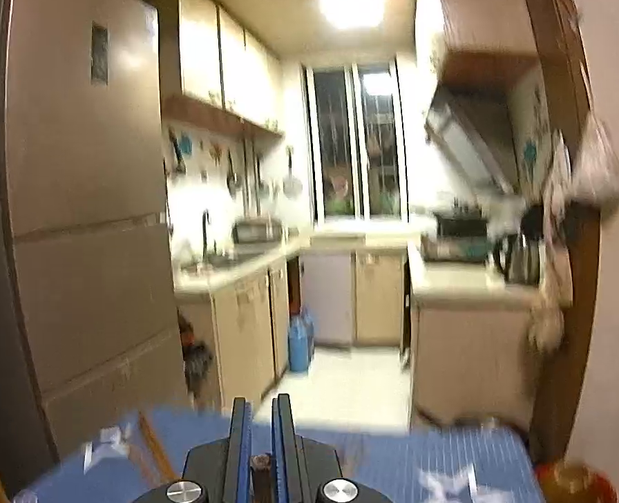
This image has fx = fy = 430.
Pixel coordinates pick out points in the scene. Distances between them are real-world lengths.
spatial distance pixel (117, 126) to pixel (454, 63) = 129 centimeters
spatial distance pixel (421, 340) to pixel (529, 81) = 118 centimeters
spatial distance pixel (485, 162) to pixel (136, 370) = 178 centimeters
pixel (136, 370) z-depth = 107 centimeters
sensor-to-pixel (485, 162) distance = 195 centimeters
